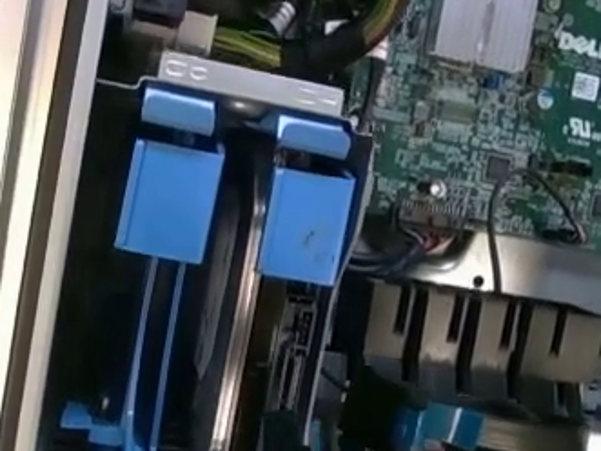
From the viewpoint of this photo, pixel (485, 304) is 25.9 cm away.
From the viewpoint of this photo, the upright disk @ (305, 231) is 17.5 cm away.
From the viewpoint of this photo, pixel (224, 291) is 19.0 cm away.
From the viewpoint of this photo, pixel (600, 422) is 28.4 cm away.
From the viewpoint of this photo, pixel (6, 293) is 31.5 cm away.
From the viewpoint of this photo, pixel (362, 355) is 25.0 cm away.
